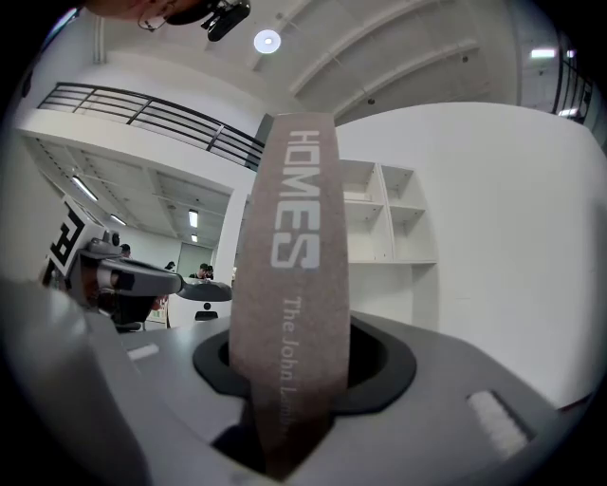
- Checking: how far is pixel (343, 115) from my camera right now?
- About 3299 mm.
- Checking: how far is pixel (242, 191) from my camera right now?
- About 2033 mm.
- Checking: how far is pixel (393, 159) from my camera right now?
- About 1003 mm.
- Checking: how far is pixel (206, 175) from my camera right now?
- About 1696 mm.
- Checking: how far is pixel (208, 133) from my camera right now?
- About 1869 mm.
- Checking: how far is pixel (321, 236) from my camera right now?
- About 64 mm.
